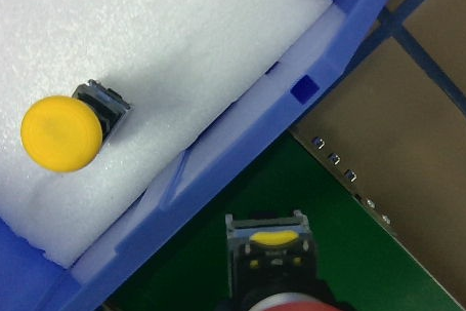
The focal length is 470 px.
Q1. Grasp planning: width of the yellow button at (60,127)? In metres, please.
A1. roughly 0.038 metres

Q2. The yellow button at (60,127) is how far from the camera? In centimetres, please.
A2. roughly 22.7 centimetres

